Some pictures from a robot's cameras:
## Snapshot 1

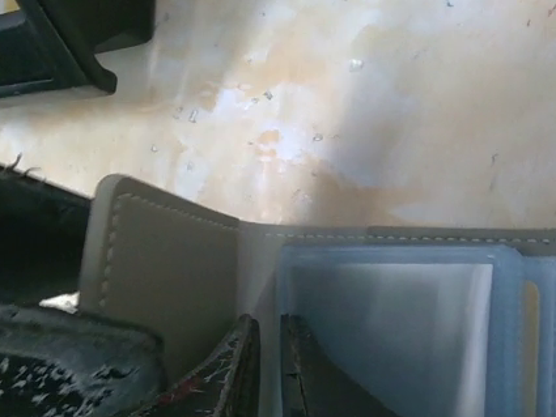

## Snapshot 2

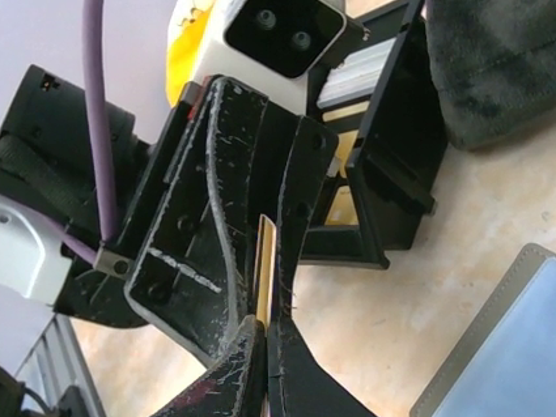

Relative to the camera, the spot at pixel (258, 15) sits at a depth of 24.3cm.
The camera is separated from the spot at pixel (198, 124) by 22.5cm.
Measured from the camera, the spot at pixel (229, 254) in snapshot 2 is 19.4cm away.
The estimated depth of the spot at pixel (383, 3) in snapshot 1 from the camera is 15.5cm.
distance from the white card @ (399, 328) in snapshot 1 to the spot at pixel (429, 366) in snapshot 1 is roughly 1.1cm
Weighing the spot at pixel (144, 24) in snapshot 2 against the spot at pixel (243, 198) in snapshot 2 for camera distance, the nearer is the spot at pixel (243, 198) in snapshot 2.
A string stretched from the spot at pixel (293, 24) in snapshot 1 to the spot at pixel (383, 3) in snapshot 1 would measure 2.8cm.
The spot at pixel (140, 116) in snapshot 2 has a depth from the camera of 80.9cm.
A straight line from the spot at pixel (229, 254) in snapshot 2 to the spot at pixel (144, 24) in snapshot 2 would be 67.6cm long.
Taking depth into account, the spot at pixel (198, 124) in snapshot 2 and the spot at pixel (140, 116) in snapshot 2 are 61.3cm apart.
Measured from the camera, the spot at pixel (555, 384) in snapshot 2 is 23.0cm away.
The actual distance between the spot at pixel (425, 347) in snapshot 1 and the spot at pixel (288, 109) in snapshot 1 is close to 7.8cm.
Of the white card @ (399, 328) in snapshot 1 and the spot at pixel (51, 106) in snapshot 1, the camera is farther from the spot at pixel (51, 106) in snapshot 1.
